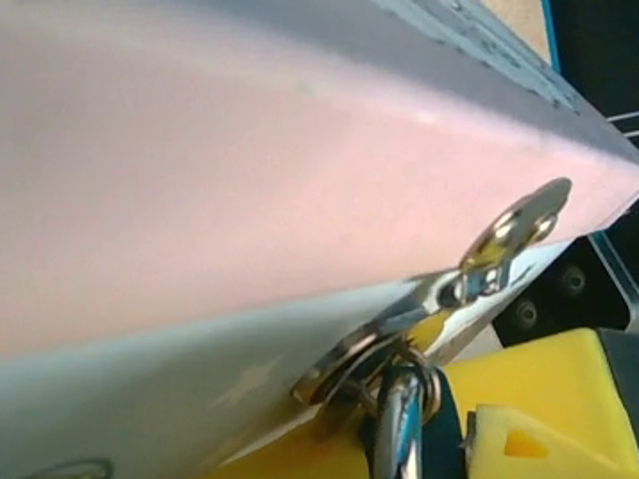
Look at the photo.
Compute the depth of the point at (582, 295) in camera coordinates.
Its depth is about 18.7 cm.

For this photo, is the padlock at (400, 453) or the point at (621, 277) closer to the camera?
The padlock at (400, 453) is nearer.

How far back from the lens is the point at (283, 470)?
7.7 cm or so.

